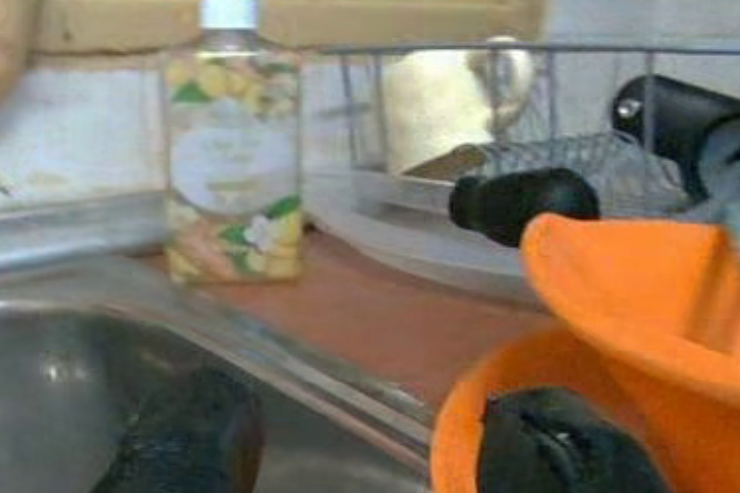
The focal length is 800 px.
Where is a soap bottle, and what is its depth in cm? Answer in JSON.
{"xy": [232, 84], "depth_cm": 40.2}
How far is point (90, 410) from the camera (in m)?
0.401
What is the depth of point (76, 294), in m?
0.402
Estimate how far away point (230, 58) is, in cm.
39.9
